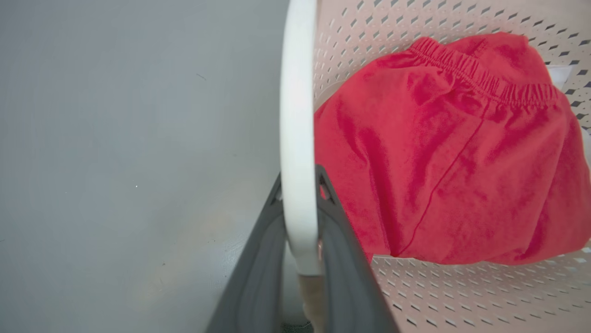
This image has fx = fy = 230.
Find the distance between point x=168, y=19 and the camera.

36.8 centimetres

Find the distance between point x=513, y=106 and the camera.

15.4 centimetres

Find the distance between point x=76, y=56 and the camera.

36.0 centimetres

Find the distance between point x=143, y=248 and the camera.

35.3 centimetres

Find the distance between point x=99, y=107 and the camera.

35.9 centimetres

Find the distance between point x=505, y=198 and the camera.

14.9 centimetres

